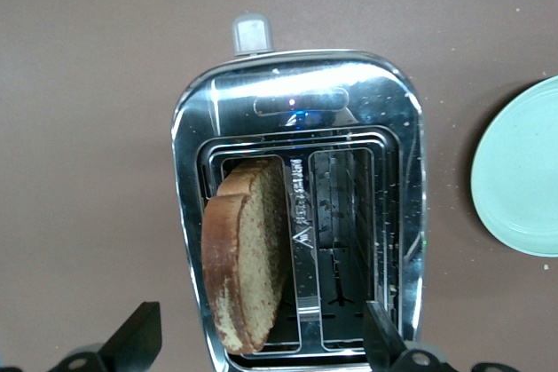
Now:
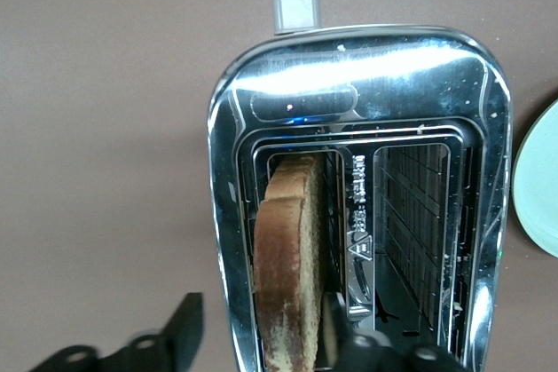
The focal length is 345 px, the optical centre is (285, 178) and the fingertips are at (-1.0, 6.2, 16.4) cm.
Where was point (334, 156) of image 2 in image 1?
[281, 160]
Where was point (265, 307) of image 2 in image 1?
[211, 282]
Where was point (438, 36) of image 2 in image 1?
[355, 60]
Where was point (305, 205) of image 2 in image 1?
[251, 201]
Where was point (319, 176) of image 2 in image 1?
[279, 177]
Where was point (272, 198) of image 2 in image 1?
[222, 195]
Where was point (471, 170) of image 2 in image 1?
[392, 170]
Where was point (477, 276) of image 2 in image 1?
[404, 261]
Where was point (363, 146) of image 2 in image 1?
[301, 150]
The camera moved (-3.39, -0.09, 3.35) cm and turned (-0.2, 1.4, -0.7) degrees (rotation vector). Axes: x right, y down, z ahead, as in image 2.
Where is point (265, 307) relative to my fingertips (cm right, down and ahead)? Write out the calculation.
Same point in image 1: (211, 282)
Lens distortion: small
With the camera's turn undone = (211, 282) rotated by (0.2, -1.4, 0.7) degrees = (201, 280)
Shift in x = 201 − 265 = -64 px
Pixels from centre = 201 − 285 = -84 px
Depth = (focal length × move right − pixels from centre × move ahead) / shift = (345 × (-3.39) − (-84) × 3.35) / (-64) = (-1169.55 − (-281.4)) / (-64) = -888.15 / (-64) = 13.9 cm
Right of the camera = (x − centre x) × depth / focal length = (265 − 285) × 13.9 / 345 = -0.8 cm
Down from the camera = (y − centre y) × depth / focal length = (307 − 178) × 13.9 / 345 = 5.2 cm
From the fingertips = (right, down, depth) − fingertips = (-0.8, 5.2, 13.9) − (-1.0, 6.2, 16.4) = (0.2, -1.0, -2.5) cm
Between the fingers? maybe
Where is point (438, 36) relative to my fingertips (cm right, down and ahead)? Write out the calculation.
Same point in image 1: (355, 60)
Lens distortion: small
With the camera's turn undone = (355, 60) rotated by (0.2, -1.4, 0.7) degrees = (348, 60)
Shift in x = 348 − 438 = -90 px
Pixels from centre = 348 − 285 = 63 px
Depth = (focal length × move right − pixels from centre × move ahead) / shift = (345 × (-3.39) − 63 × 3.35) / (-90) = (-1169.55 − 211.05) / (-90) = -1380.6 / (-90) = 15.3 cm
Right of the camera ≈ 6.9 cm
Down from the camera ≈ -6.4 cm
From the fingertips = (right, down, depth) − fingertips = (6.9, -6.4, 15.3) − (-1.0, 6.2, 16.4) = (7.9, -12.6, -1.1) cm
Between the fingers? no
